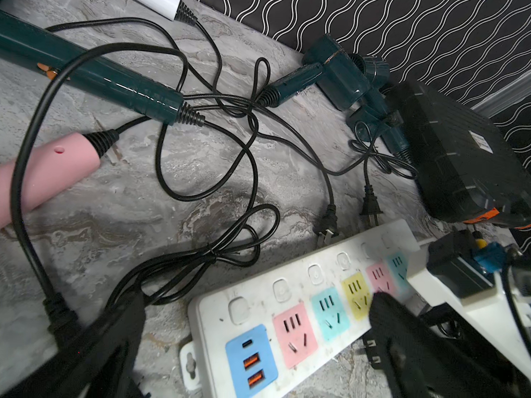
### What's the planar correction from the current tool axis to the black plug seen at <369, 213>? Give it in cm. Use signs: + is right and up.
[15.5, -11.1]

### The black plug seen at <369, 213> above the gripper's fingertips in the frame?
yes

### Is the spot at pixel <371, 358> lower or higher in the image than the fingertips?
lower

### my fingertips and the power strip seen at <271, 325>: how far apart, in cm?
11.4

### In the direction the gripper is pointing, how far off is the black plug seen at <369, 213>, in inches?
8.3

